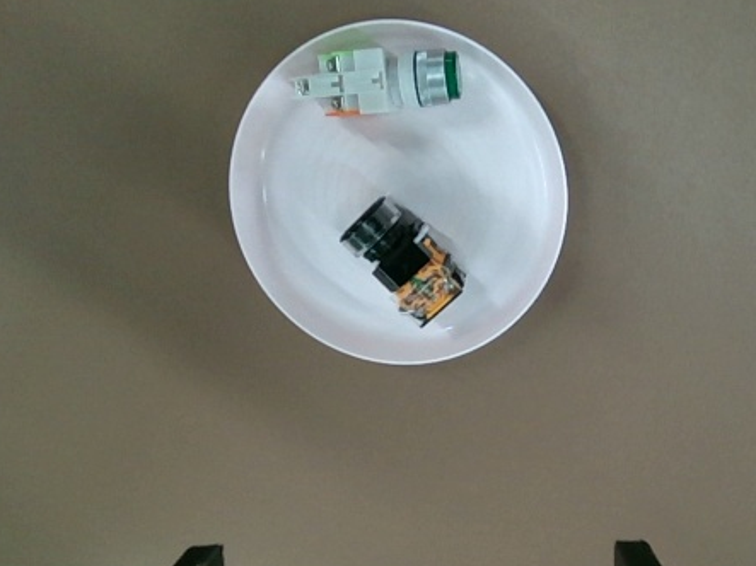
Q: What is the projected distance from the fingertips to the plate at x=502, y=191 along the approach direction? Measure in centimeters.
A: 20.5 centimeters.
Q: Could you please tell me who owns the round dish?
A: I'm afraid the photo can't show who owns it.
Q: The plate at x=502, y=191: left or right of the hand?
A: Right.
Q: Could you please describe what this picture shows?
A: The picture shows a round white plate on a plain brownish surface, holding two devices that look like push-button switches, one white with a green end and the other black and orange, with two dark gripper tips at the bottom edge.
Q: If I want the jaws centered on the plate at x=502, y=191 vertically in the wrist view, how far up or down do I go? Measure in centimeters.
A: 10.3 centimeters up.
